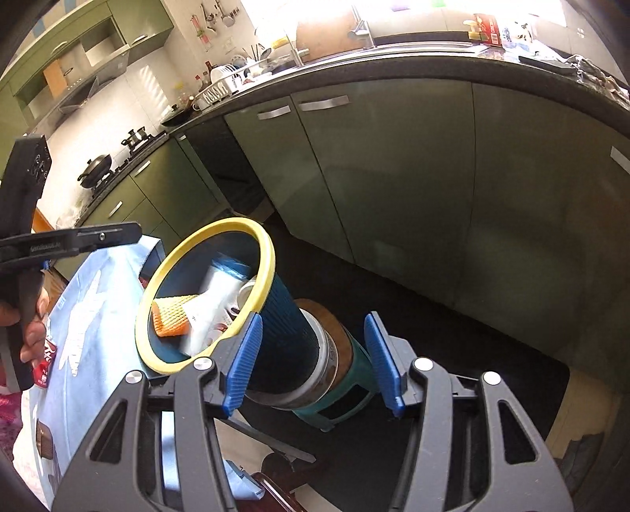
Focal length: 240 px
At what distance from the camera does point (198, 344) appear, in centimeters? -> around 28.1 centimeters
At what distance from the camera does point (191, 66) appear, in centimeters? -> around 126.4 centimeters
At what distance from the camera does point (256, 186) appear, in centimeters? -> around 104.5 centimeters
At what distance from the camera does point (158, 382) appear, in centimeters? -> around 6.8 centimeters
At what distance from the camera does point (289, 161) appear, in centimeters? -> around 71.0 centimeters
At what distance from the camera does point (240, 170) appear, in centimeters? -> around 101.9 centimeters
